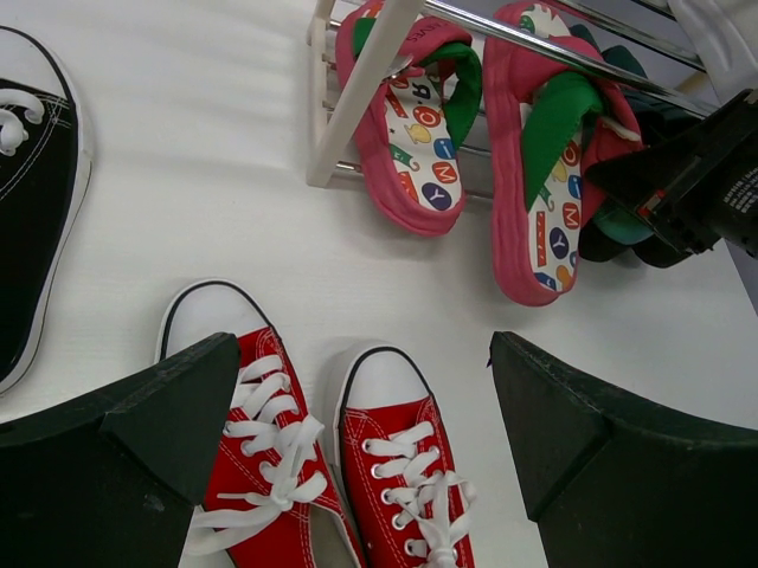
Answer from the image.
### With x increasing rightward, is the step dx from the sole at (85, 139) to the image centre positive?
A. yes
B. no
A

### Sweeping across the picture rightward, which of the sole at (85, 139) or the silver rod at (669, 50) gets touched first?
A. the sole
B. the silver rod
A

### If this photo were flipped upside down, would the silver rod at (669, 50) appear above the sole at (85, 139)?
A. no
B. yes
A

